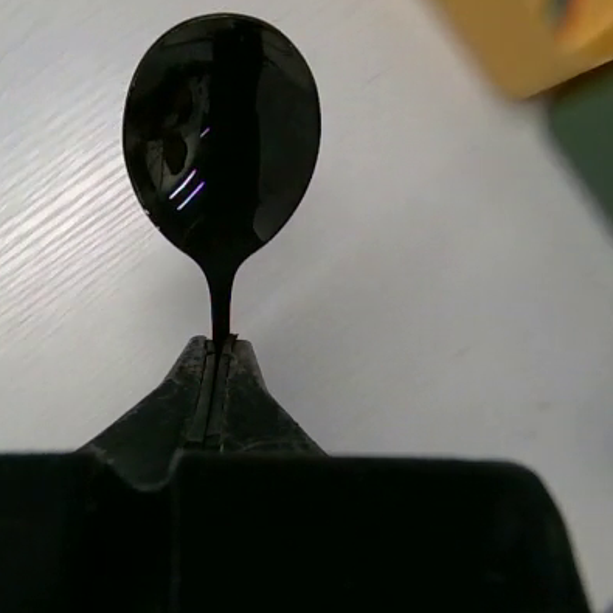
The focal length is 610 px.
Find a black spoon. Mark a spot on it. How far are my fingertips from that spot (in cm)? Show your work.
Where the fingertips would meet: pixel (222, 352), depth ≈ 14.9 cm
Black spoon: pixel (222, 138), depth ≈ 11.9 cm
Forward = object depth − fingertip depth = 11.9 − 14.9 = -3.0 cm
Right of the fingertips ≈ 0.1 cm
Down from the fingertips ≈ -4.5 cm
Straight-line distance = √(forward² + right² + down²) = √((-3.0)² + 0.1² + (-4.5)²) = 5.4 cm
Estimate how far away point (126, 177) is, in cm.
27.4
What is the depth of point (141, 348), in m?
0.275
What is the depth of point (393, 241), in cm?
29.4
